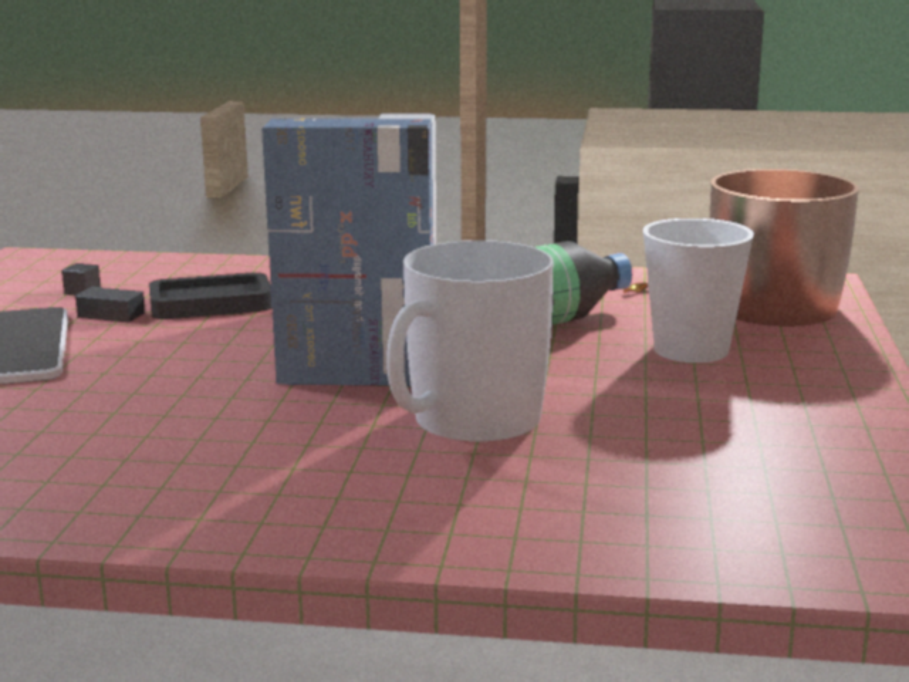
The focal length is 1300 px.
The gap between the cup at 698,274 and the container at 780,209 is 1.5 in.
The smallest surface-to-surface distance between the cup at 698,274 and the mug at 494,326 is 4.8 in.
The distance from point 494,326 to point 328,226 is 6.2 in.
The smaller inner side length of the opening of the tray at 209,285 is 2.0 in.
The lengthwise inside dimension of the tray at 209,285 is 3.3 in.
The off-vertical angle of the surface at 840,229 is 1 deg.
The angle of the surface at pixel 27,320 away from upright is 90 deg.
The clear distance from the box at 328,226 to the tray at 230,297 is 5.4 in.
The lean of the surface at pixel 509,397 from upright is 5 deg.
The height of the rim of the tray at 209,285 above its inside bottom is 0.3 in.
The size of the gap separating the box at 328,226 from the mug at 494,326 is 0.6 in.
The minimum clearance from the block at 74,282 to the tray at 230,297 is 2.3 in.
